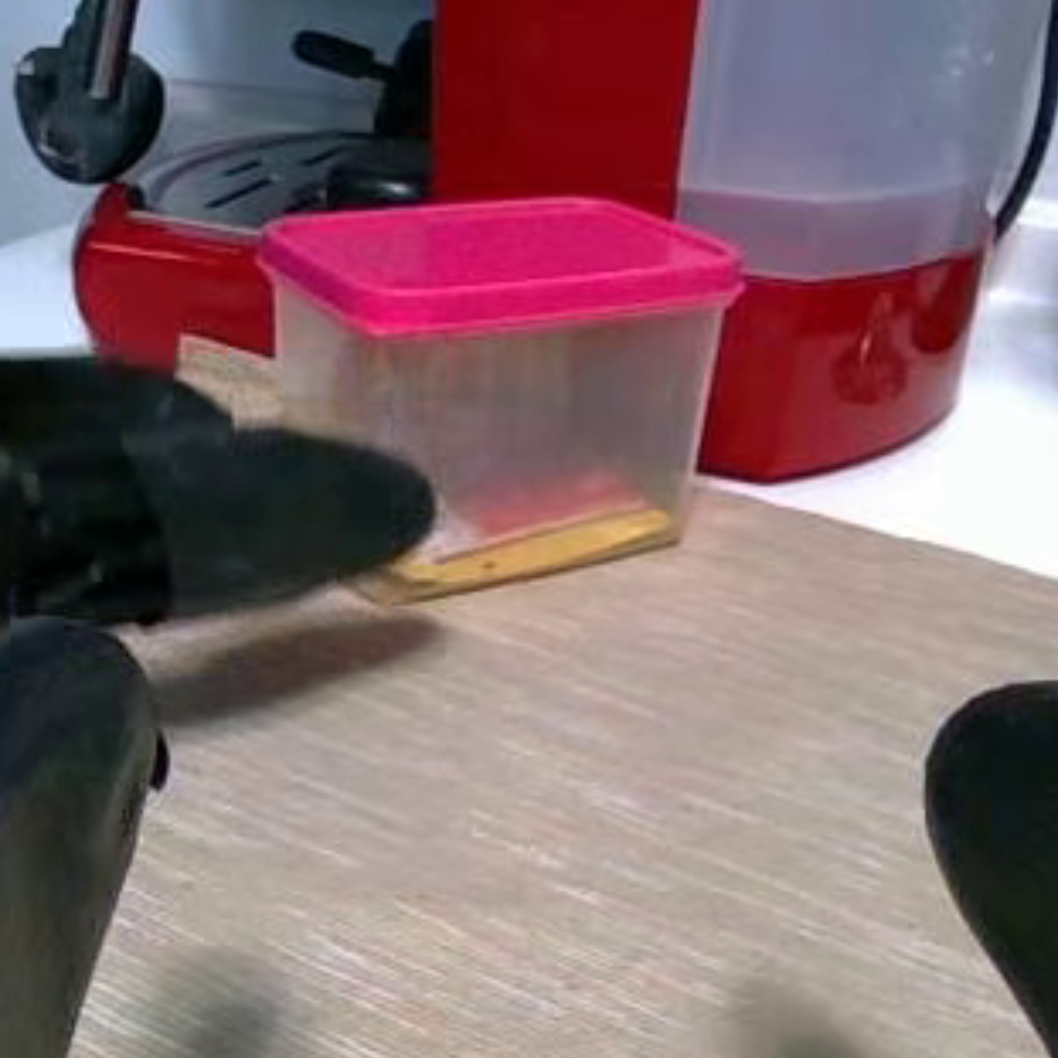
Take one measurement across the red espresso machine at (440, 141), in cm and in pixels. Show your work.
Actual size ≈ 29.6 cm
Endpoints: (35, 141), (1018, 141)
Size in the image = 1018 - 35 = 983 px
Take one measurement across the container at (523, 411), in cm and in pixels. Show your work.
Actual size ≈ 8.3 cm
Endpoints: (492, 205), (547, 568)
Size in the image = √((547 - 492)² + (568 - 205)²) = 367 px
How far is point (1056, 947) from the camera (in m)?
0.089
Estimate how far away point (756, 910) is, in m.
0.204
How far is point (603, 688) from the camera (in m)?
0.258
